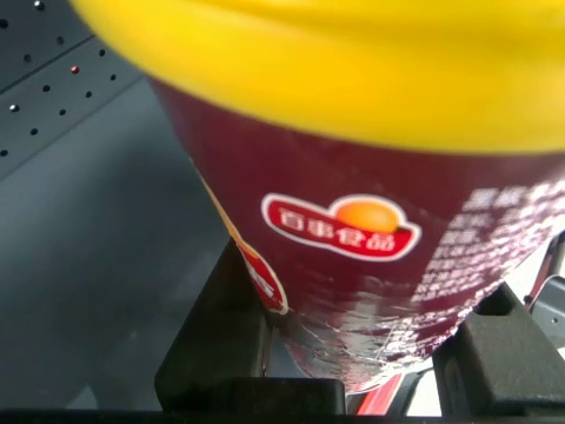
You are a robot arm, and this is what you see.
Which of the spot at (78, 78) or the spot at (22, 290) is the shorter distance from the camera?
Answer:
The spot at (22, 290).
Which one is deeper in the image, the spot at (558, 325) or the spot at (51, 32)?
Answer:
The spot at (558, 325).
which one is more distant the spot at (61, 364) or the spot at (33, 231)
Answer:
The spot at (33, 231).
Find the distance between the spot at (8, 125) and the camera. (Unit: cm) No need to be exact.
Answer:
27 centimeters.
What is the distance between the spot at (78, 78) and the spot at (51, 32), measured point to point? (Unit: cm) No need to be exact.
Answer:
3 centimeters.
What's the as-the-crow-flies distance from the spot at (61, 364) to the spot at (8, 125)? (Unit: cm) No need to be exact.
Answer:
16 centimeters.
